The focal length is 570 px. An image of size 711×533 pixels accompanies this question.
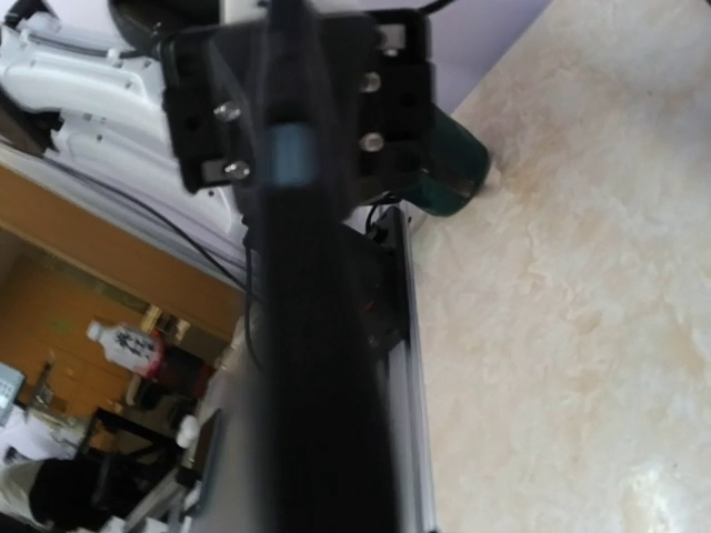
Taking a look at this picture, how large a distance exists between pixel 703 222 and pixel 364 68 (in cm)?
20.8

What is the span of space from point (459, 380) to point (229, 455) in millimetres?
435

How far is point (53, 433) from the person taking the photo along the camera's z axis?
3045 mm

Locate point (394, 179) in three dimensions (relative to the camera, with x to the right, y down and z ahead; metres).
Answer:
(0.018, -0.034, 0.221)

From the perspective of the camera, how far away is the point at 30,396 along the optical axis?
3251 mm

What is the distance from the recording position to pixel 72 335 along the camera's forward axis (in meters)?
6.465

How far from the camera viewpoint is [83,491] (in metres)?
2.845

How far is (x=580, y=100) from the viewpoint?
421 millimetres

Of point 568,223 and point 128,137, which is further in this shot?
point 128,137

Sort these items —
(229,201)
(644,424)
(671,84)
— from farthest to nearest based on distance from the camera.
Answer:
(229,201) → (671,84) → (644,424)

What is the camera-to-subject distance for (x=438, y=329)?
447 mm

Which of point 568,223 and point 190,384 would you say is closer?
point 568,223

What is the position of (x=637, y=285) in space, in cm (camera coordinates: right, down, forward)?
(15.7, 1.0, 29.0)

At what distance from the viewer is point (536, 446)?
0.299m

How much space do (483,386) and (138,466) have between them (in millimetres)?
3298

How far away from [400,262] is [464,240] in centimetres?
9.2

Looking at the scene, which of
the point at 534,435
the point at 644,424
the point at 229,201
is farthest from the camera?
the point at 229,201

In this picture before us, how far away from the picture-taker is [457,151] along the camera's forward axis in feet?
1.587

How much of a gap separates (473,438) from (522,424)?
4.2cm

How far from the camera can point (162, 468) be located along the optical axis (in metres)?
3.243

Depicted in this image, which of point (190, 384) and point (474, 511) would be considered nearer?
point (474, 511)

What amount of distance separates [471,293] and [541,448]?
158mm

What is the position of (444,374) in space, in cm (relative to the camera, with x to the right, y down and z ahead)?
(6.9, 7.9, 40.9)
